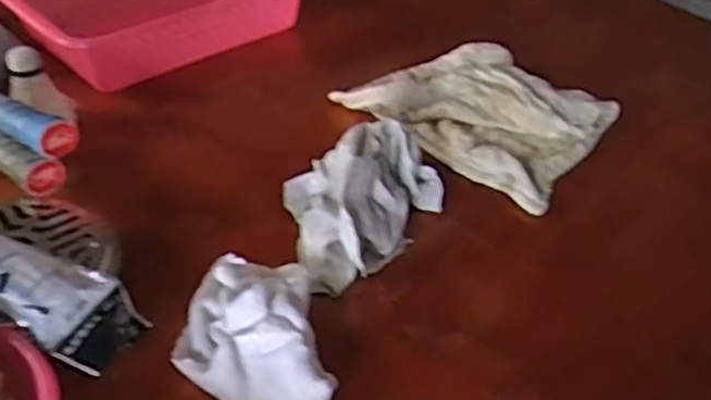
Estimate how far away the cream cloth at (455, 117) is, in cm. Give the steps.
Edge pixels: (333, 91), (546, 211)
Real span ≈ 25.3 cm
Apparent span = √((546 - 333)² + (211 - 91)²) = 244 px
Focal length ≈ 750 px
Depth = focal length × real span / apparent span = 750 × 25.3 / 244 = 77.8 cm
